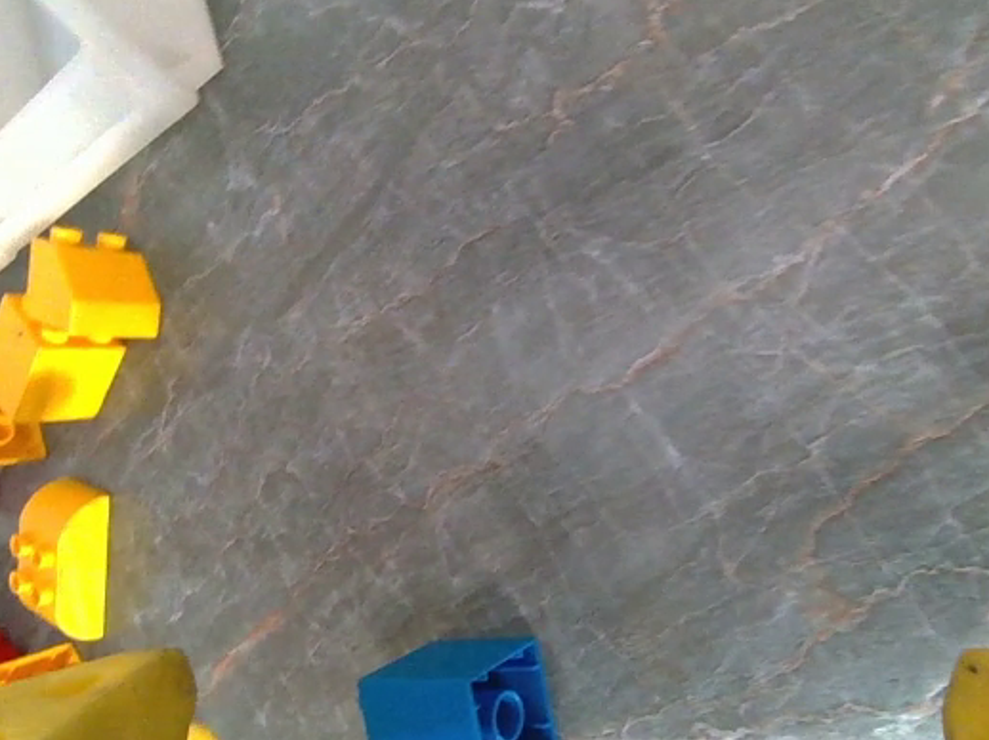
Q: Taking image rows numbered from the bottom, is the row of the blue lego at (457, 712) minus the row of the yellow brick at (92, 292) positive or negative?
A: negative
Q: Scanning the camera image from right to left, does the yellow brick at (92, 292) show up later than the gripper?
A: yes
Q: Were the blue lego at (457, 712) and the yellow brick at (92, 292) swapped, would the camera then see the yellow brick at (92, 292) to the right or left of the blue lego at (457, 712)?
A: right
